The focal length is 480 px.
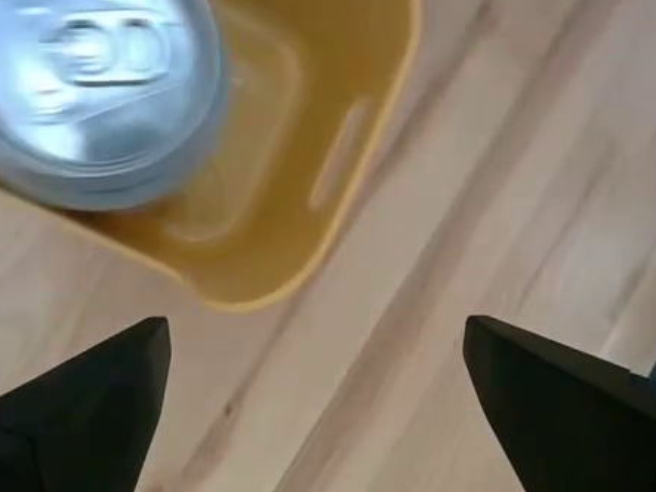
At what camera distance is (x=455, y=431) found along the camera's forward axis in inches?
11.01

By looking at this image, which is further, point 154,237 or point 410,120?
point 410,120

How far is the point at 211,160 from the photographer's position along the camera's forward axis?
22.4 cm

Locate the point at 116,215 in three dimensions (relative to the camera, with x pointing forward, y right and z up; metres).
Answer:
(0.210, -0.097, 0.014)

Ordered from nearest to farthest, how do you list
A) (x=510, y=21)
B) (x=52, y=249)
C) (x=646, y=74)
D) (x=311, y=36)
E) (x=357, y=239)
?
(x=52, y=249) < (x=311, y=36) < (x=357, y=239) < (x=510, y=21) < (x=646, y=74)

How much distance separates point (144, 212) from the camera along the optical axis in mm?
214

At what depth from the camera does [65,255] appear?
204mm

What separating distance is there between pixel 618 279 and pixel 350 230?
182 millimetres

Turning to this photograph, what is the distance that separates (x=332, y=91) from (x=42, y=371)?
188 millimetres

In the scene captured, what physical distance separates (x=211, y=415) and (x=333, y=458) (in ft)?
0.235

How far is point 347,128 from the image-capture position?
0.766 feet

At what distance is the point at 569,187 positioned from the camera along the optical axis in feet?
0.978

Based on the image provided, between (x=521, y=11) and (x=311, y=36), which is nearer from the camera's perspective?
(x=311, y=36)

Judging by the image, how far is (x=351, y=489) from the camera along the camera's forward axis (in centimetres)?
25.9

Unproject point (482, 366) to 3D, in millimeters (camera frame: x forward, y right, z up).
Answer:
(108, 33, -26)

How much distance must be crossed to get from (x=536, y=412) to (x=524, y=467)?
0.56 inches

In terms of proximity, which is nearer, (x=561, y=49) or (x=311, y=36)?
(x=311, y=36)

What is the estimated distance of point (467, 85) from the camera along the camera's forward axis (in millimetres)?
271

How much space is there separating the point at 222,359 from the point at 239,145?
0.342ft

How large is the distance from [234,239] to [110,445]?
159 millimetres

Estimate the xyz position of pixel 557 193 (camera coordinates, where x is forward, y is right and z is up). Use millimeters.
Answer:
(295, 133, 31)

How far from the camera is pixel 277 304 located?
24.0cm

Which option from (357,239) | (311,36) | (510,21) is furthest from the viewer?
(510,21)
